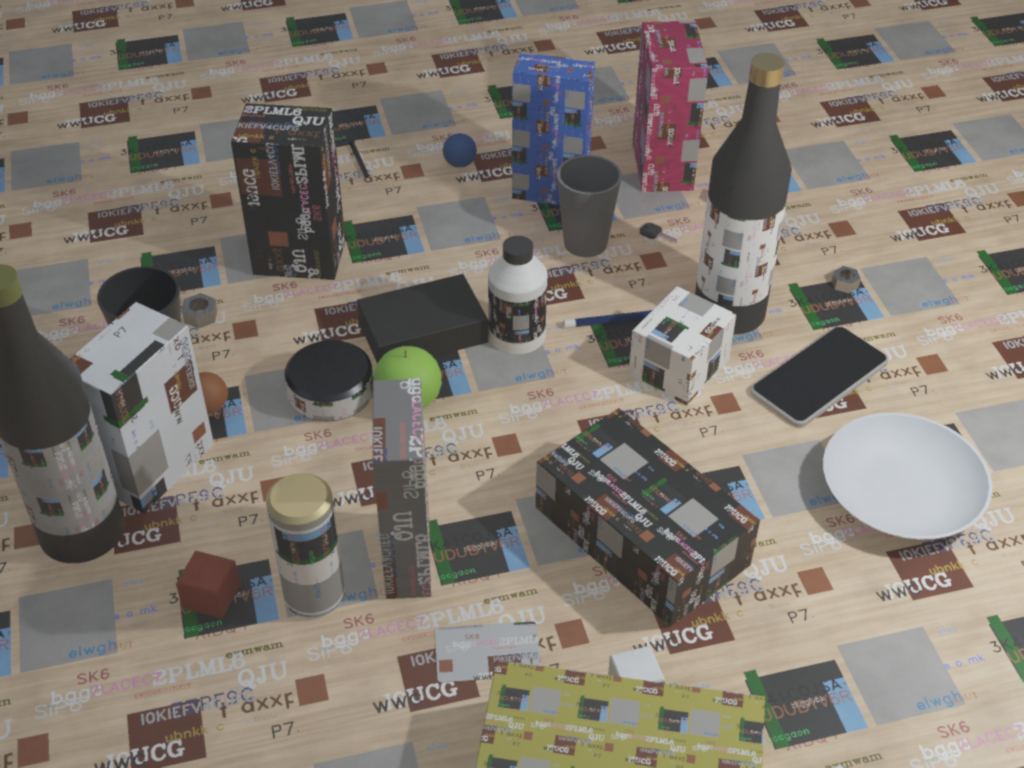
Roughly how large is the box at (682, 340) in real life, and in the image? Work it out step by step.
True size ≈ 10.1 cm
Edges: (658, 390), (703, 299)
Apparent size = sqrt((703 - 658)^2 + (390 - 299)^2) = 102 px
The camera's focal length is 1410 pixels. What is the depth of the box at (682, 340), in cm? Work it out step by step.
Depth = focal length * true size / apparent size = 1410 * 10.1 / 102 = 139.6 cm
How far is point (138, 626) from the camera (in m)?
1.197
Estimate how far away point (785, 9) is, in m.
1.899
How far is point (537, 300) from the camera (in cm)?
138.8
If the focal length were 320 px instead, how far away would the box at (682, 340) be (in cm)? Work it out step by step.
Depth = focal length * true size / apparent size = 320 * 10.1 / 102 = 31.7 cm
